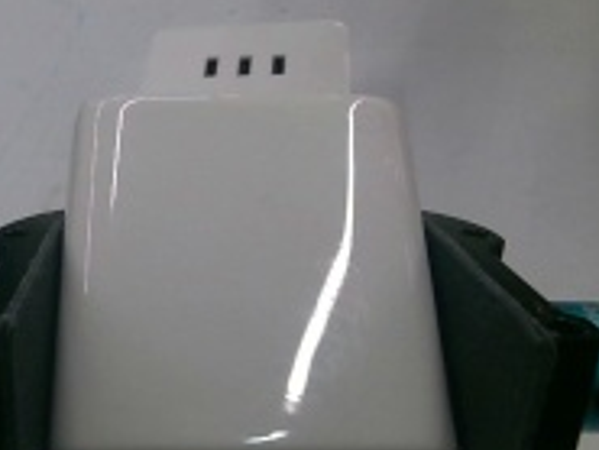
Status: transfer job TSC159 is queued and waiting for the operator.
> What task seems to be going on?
A gripper seems to be holding a glossy white object over a pale surface.
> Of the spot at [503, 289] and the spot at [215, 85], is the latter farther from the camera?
Yes
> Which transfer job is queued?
TSC159
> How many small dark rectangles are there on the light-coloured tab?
Three
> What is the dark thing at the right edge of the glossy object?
It looks like one of the gripper's black fingers.
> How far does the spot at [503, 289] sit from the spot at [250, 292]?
30 mm
